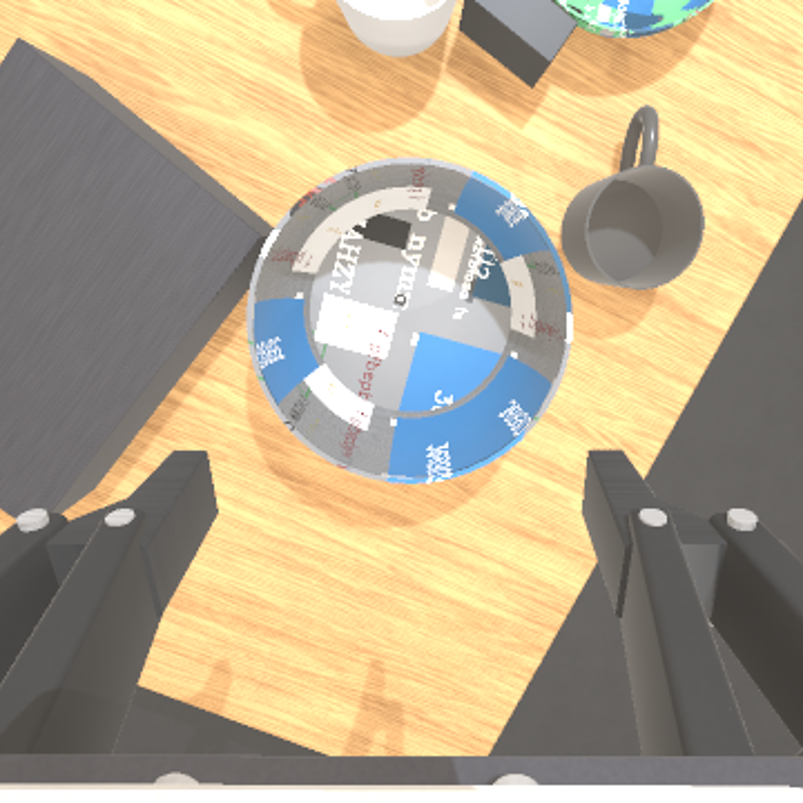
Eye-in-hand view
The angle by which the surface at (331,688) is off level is 0 deg.
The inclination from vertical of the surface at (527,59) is 1 deg.
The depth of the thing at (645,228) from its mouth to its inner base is 6.6 cm.
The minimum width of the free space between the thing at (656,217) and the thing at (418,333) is 2.6 cm.
